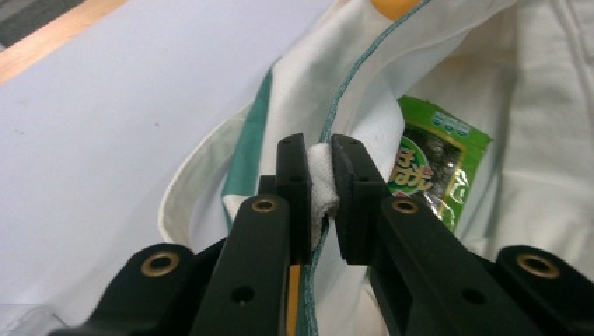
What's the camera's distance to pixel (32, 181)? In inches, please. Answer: 8.6 in
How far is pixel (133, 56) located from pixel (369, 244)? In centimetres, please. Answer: 28.2 cm
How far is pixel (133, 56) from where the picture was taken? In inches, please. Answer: 10.8 in
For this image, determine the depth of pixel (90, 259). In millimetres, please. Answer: 197 mm
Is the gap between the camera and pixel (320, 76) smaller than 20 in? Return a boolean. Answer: true
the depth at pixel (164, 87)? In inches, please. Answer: 10.3 in
